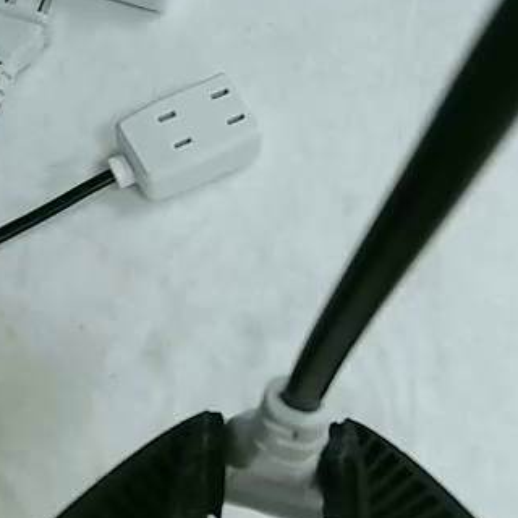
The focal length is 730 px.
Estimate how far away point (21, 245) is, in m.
0.261
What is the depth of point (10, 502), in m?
0.236
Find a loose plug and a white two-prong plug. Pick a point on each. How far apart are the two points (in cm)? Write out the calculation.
Loose plug: at (15, 31), depth ≈ 27.2 cm
White two-prong plug: at (277, 463), depth ≈ 12.5 cm
Gap across the image ≈ 16.5 cm
Depth gap = 27.2 - 12.5 = 14.7 cm
Straight-line distance = √(gap across the image² + depth gap²) = √(16.5² + 14.7²) = 22.1 cm
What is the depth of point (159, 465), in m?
0.117
